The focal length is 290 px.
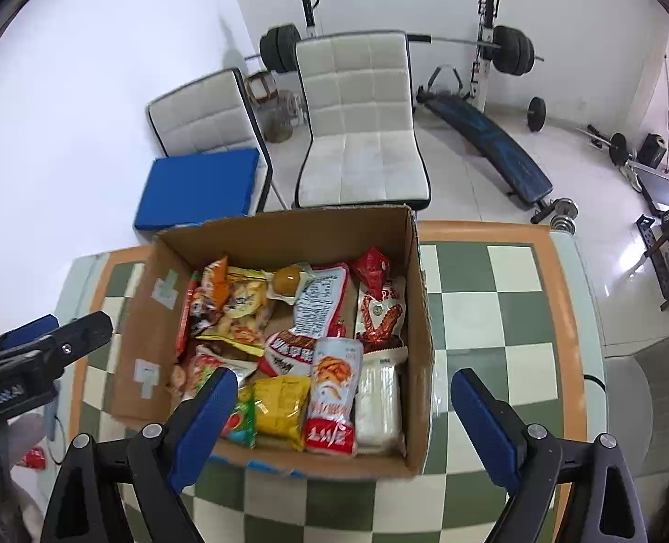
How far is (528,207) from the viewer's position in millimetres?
1207

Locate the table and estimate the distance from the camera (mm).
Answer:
[484,302], 324 mm

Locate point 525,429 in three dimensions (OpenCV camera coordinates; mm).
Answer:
(61, 50, 66)

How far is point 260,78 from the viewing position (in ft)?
4.706

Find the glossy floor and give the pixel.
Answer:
(614, 274)

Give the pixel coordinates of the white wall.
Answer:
(114, 71)

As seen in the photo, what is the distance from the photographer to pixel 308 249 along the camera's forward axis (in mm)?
351

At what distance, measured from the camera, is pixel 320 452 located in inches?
9.48

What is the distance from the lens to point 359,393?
0.829 ft

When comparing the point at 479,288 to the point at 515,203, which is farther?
the point at 515,203

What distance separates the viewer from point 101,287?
462 mm

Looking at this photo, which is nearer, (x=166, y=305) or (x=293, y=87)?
(x=166, y=305)

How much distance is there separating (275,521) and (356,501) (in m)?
0.098

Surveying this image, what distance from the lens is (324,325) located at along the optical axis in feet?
0.987

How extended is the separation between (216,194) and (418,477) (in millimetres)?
893

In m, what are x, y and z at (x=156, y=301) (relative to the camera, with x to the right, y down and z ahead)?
(-0.237, 0.036, 0.326)

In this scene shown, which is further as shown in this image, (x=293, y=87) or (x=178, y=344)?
(x=293, y=87)

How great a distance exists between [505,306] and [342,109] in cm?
91.1

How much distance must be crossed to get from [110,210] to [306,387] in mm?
875

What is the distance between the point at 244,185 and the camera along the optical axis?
84.8cm
